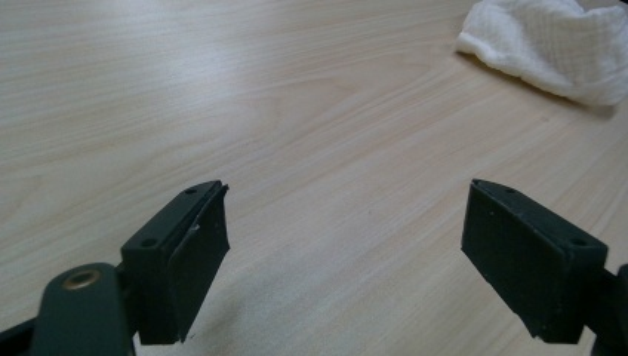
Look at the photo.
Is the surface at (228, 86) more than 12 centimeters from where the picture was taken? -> yes
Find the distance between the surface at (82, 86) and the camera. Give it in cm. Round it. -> 18 centimeters
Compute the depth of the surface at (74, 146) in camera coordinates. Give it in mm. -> 159 millimeters
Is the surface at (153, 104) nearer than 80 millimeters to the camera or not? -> no
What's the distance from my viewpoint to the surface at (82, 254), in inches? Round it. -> 5 inches
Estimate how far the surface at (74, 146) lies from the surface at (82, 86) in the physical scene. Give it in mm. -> 46 millimeters
